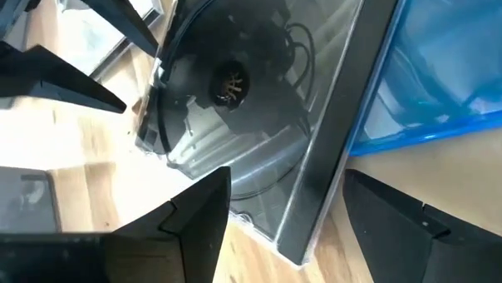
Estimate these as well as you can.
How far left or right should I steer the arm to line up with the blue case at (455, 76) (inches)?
Roughly 2.3 in right for the blue case at (455, 76).
